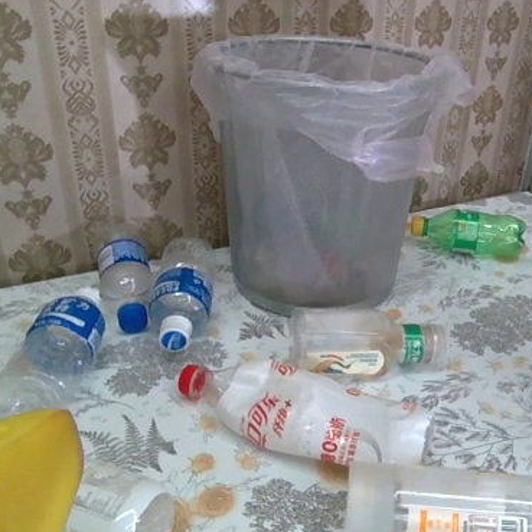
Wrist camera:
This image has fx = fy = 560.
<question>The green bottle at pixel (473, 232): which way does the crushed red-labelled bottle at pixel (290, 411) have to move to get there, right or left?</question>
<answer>right</answer>
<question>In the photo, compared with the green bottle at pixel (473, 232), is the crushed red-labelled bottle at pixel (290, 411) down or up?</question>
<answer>down</answer>
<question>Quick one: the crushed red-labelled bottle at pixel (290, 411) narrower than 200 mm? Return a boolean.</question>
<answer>true</answer>
